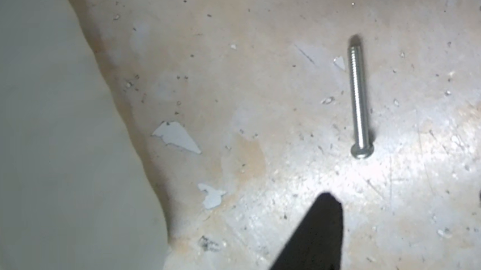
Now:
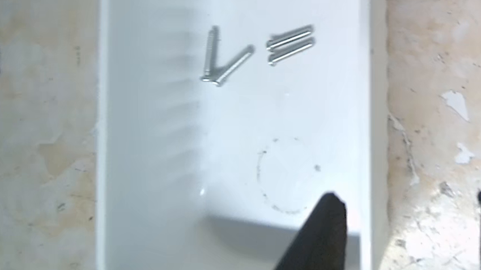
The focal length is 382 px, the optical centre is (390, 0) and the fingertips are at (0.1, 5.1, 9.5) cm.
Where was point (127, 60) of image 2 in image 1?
out of view
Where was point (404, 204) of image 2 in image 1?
out of view
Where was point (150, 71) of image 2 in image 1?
out of view
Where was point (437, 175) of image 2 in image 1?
[190, 233]
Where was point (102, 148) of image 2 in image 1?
out of view
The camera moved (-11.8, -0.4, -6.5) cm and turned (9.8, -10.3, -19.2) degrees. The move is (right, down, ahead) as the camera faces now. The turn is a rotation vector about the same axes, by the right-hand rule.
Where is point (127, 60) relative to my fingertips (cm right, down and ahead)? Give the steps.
Same point in image 1: out of view, so can't triangulate
Depth by eye: about 22.1 cm
Right of the camera: about -15.3 cm
Down from the camera: about 3.3 cm
Offset = (right, down, depth) - fingertips = (-15.3, 3.3, 22.1) - (0.1, 5.1, 9.5) = (-15.4, -1.8, 12.6) cm
Between the fingers? no
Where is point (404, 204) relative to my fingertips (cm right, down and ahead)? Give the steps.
Same point in image 1: out of view, so can't triangulate
Depth by eye: about 23.6 cm
Right of the camera: about 0.9 cm
Down from the camera: about 11.8 cm
Offset = (right, down, depth) - fingertips = (0.9, 11.8, 23.6) - (0.1, 5.1, 9.5) = (0.8, 6.7, 14.1) cm
Between the fingers? no
